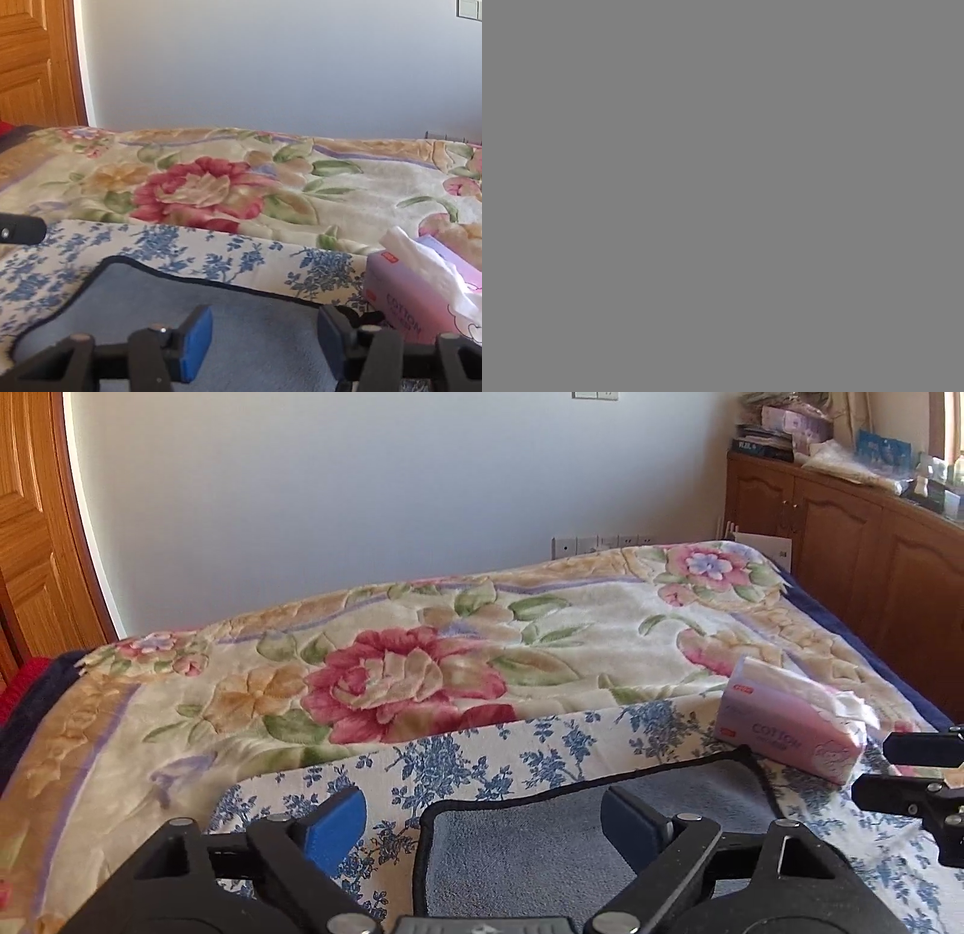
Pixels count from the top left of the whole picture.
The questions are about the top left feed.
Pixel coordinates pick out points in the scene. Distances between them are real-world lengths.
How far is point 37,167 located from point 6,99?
956 millimetres

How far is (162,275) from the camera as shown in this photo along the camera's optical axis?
40.2cm

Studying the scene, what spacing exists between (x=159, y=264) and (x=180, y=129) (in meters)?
0.601

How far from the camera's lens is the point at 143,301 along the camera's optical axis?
0.362 meters

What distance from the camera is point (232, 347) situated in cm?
30.2

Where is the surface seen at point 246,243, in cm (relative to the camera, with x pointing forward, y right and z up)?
(46.0, 0.7, -5.9)

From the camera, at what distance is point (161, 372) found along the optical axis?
0.226ft

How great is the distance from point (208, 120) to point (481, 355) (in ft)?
5.752

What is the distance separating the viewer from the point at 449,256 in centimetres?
31.0

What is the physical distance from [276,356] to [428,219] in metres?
0.370

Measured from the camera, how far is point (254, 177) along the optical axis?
27.61 inches

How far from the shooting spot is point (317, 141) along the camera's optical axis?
81.4 cm

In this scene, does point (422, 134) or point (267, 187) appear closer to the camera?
point (267, 187)

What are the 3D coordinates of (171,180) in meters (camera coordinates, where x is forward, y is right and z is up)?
(0.718, -0.140, 0.031)

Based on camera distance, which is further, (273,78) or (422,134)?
(273,78)

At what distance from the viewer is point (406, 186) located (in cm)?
61.7

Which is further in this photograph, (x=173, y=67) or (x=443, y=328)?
(x=173, y=67)

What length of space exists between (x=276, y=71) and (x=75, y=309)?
4.625 feet

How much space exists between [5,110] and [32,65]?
279 millimetres

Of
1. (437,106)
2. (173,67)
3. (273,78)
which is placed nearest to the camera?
(437,106)

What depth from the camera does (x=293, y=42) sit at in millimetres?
1455

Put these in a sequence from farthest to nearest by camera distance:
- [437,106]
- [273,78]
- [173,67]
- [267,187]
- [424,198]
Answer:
1. [173,67]
2. [273,78]
3. [437,106]
4. [267,187]
5. [424,198]

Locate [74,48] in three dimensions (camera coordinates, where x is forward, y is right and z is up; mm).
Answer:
(1760, -932, 833)
